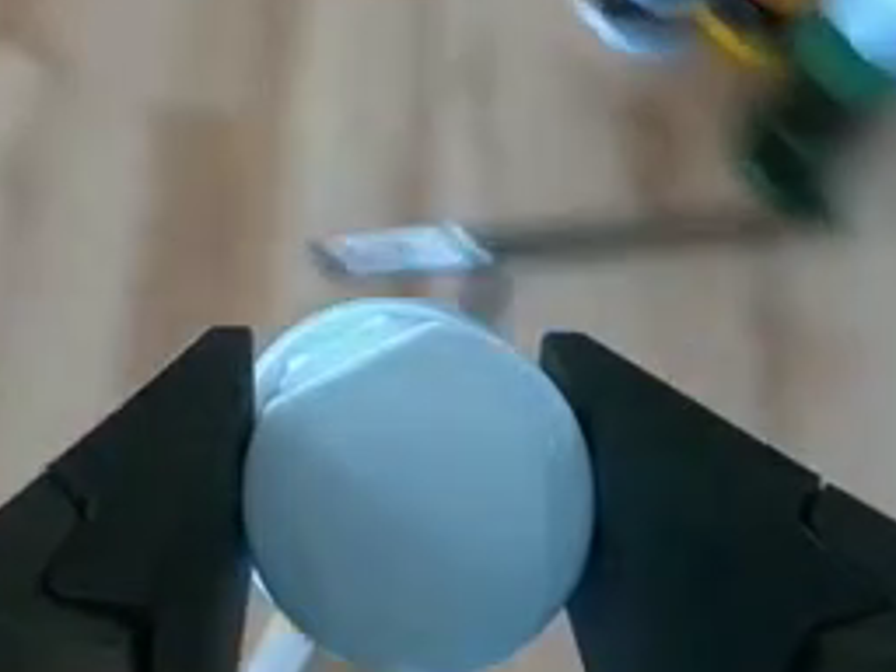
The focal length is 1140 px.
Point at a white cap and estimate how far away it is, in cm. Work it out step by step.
Pixel: (400, 411)
Opposite edges: (246, 491), (593, 491)
Size in pixels = 593 - 246 = 347 px
True size: about 2.7 cm
Distance = focal length * true size / size in pixels = 1140 * 2.7 / 347 = 8.9 cm
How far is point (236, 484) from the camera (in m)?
0.09
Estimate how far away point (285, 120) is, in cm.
35.1
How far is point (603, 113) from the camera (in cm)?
34.4
